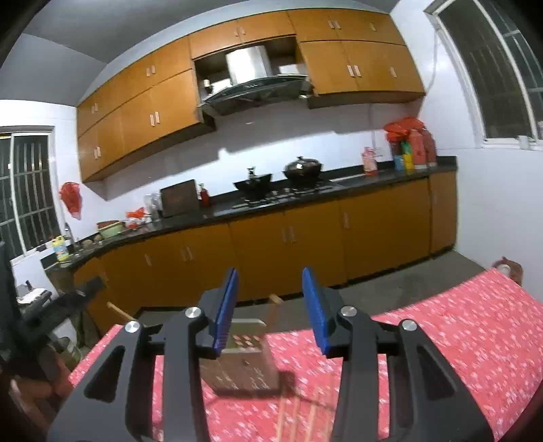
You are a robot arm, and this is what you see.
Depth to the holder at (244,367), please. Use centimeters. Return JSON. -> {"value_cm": 24.4}
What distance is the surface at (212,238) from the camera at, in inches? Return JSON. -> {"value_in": 56.4}
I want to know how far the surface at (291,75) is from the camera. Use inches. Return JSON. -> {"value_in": 49.4}
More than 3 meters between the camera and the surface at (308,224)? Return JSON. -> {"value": false}
